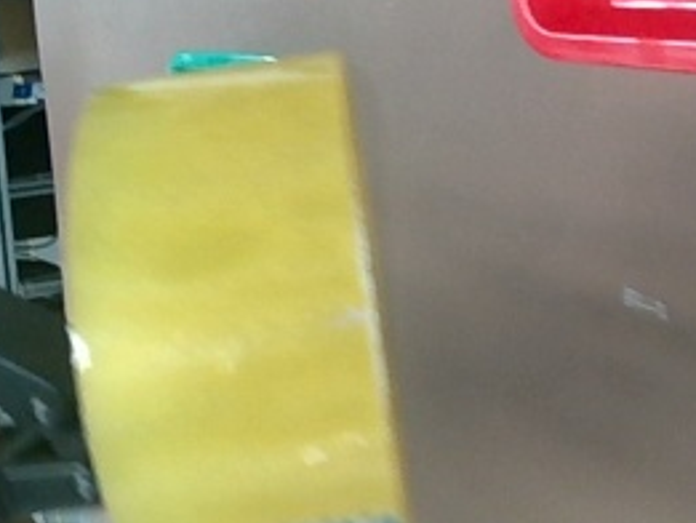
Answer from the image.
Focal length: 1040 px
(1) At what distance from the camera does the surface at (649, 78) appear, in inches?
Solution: 18.8 inches.
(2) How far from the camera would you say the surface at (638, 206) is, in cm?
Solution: 49.5 centimetres.
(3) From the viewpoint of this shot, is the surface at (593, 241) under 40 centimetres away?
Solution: Nope.
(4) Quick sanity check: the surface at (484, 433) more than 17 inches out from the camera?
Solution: Yep.
